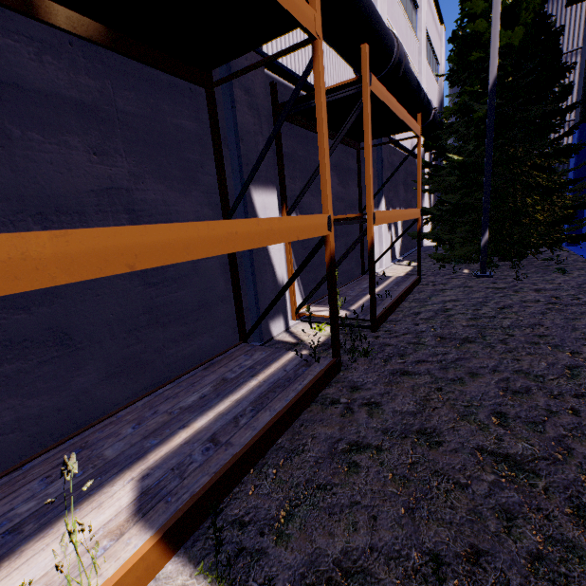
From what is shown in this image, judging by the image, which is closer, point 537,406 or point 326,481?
point 326,481

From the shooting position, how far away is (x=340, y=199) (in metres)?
8.81

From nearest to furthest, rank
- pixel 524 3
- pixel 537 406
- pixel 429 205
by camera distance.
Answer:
pixel 537 406 < pixel 524 3 < pixel 429 205

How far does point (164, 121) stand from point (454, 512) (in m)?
5.16

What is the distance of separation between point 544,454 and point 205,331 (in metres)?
4.25

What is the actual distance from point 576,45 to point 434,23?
30.4ft

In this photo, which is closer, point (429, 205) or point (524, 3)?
point (524, 3)

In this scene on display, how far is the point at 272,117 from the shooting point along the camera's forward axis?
5936 millimetres

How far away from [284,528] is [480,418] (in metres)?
2.30

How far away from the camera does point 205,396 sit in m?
3.72

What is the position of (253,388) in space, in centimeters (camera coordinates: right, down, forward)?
(-49, 119, 381)

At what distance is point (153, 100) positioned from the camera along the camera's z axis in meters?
3.86

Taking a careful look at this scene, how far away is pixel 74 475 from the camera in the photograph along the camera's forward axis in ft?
8.74

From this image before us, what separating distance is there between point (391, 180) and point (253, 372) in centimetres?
1171

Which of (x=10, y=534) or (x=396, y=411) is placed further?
(x=396, y=411)

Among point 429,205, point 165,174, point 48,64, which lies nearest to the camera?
point 48,64

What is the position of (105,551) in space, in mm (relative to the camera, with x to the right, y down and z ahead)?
(-1224, 1687, 1994)

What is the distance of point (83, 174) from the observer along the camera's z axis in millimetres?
3250

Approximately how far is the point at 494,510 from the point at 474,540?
0.32 metres

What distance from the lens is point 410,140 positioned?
51.5ft

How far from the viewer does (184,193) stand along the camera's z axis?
14.2 ft

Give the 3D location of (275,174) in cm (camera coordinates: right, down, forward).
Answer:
(-35, -239, 610)

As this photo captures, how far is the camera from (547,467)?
255 centimetres
